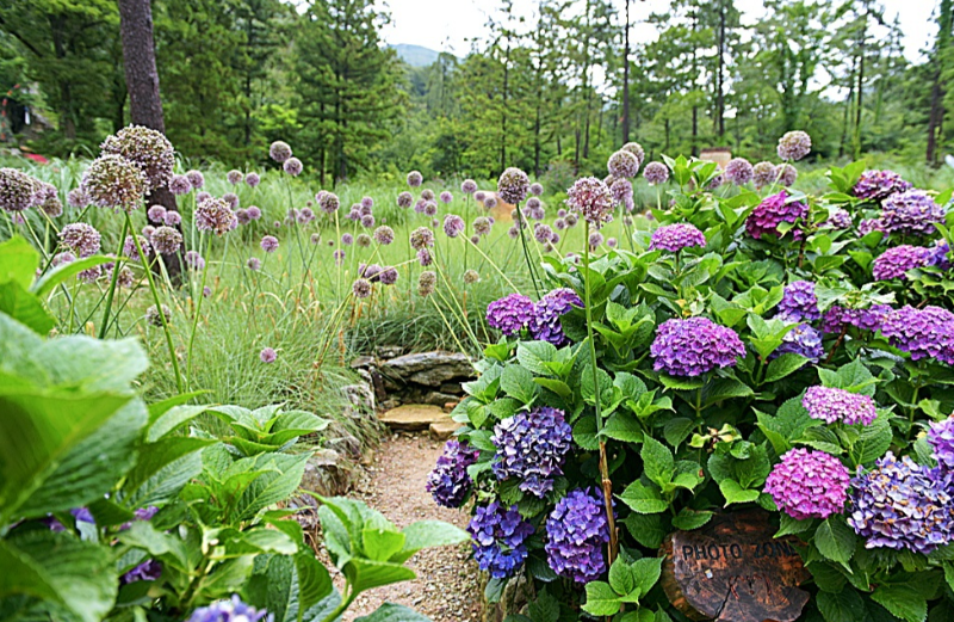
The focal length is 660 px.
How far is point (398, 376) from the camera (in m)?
3.236
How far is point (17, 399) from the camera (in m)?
0.473
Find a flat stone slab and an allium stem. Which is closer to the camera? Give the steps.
Flat stone slab: pixel (414, 417), depth ≈ 308.5 cm
Allium stem: pixel (598, 405), depth ≈ 124.5 cm
Depths: 124.5 < 308.5
Answer: allium stem
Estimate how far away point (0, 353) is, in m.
0.518
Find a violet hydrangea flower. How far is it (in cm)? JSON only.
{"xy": [694, 346], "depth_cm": 125.5}
